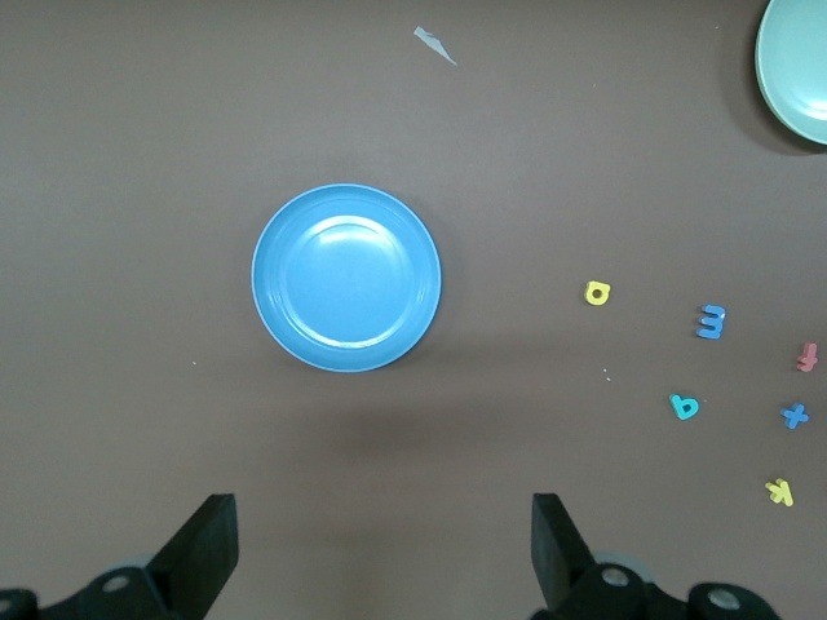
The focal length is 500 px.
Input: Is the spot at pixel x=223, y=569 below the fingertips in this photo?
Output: Yes
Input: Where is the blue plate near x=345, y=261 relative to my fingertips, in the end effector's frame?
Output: Left: 6.7 cm, up: 8.7 cm, forward: 38.1 cm
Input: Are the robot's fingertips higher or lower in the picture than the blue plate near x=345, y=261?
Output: Lower
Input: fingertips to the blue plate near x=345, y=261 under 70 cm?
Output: Yes
